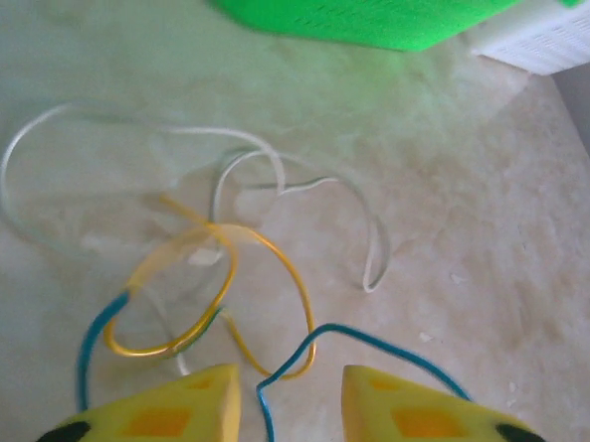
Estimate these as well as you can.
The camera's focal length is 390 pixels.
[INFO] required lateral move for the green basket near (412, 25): right
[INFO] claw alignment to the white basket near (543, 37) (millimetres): 215 to the right, 84 up
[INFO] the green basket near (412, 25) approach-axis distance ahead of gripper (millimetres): 183
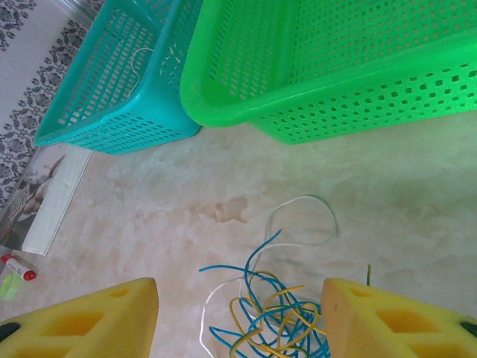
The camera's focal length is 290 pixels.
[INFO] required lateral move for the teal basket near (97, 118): left
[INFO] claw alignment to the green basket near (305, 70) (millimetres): 68 to the right, 46 up
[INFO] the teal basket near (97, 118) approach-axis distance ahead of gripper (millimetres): 225
